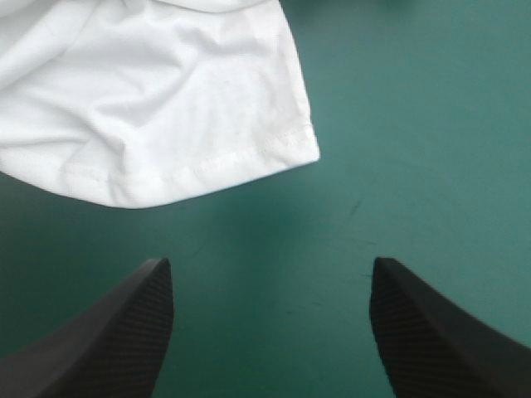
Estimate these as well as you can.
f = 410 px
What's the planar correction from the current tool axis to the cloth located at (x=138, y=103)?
left: 7.8 cm, up: 2.9 cm

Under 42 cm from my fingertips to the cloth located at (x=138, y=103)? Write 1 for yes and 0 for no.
1

